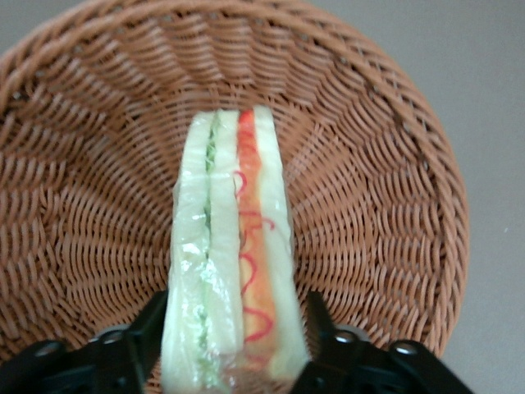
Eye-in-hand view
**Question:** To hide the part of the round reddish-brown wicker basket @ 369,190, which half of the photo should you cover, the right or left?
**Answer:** Right

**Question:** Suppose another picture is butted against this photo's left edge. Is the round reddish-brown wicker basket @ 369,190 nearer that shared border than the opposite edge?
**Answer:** No

